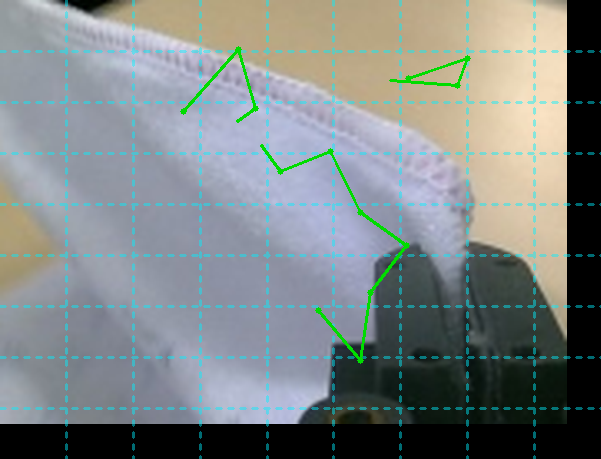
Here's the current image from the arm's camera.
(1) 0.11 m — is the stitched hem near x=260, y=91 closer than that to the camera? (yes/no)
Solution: no
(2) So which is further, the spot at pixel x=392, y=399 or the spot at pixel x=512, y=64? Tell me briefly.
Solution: Looks like the spot at pixel x=512, y=64.
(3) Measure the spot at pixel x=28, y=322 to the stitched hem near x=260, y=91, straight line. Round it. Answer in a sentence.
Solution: I'd say 0.30 m.
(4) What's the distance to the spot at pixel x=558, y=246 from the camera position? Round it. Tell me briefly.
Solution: About 0.35 m from the camera.
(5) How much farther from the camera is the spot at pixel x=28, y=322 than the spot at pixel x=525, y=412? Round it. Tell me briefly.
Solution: 0.33 m behind.
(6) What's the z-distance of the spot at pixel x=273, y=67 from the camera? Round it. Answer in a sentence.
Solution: I'd estimate 0.56 m.
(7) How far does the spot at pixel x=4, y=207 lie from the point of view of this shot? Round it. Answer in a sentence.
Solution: Its depth is about 0.49 m.
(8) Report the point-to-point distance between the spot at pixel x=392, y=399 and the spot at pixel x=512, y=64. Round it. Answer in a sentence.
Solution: It comes to 0.46 m.
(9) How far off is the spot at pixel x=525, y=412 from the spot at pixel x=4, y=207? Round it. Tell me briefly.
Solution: About 0.47 m.
